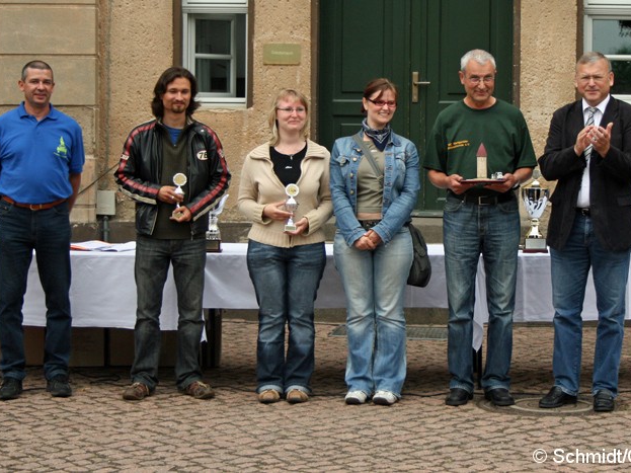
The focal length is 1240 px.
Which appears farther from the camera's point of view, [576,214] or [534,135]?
[534,135]

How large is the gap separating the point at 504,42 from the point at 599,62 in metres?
4.84

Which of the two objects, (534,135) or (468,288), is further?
(534,135)

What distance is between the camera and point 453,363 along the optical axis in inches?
281

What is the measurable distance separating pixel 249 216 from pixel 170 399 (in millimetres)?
1166

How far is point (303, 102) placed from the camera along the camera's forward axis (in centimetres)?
723

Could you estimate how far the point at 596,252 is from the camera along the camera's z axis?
6.80m

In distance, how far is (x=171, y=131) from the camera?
7348mm

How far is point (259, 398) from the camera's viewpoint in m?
7.16

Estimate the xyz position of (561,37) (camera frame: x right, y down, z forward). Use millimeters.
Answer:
(2223, -1793, 11213)

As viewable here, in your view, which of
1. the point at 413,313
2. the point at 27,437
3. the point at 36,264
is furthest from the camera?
the point at 413,313

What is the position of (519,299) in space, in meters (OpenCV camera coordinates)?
(1.24, 0.38, 7.57)

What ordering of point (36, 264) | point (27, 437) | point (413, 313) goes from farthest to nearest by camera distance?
point (413, 313)
point (36, 264)
point (27, 437)

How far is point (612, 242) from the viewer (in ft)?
22.0

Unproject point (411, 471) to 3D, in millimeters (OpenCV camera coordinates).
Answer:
(432, 1056, 5576)

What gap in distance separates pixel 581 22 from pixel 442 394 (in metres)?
5.11

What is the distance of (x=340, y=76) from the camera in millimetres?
11564

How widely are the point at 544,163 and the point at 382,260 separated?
3.49 feet

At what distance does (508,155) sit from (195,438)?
92.6 inches

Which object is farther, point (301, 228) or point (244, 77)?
point (244, 77)

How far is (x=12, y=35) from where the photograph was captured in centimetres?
1118

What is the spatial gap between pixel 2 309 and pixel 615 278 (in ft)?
11.7

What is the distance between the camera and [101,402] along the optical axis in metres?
7.17
